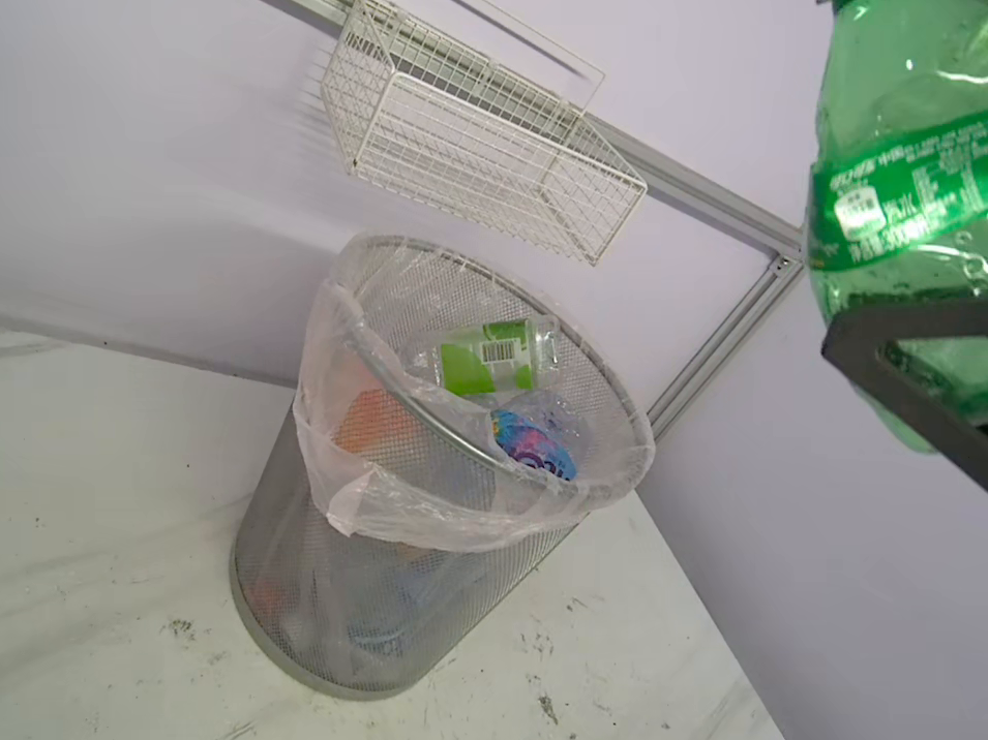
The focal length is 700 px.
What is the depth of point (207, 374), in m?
0.780
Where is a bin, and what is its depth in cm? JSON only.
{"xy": [357, 605], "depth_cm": 50.7}
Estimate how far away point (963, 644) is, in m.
0.752
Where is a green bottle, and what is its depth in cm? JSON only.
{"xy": [963, 122], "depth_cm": 20.3}
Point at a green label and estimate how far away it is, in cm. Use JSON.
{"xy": [908, 187], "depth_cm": 21.3}
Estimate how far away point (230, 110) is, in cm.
65.1
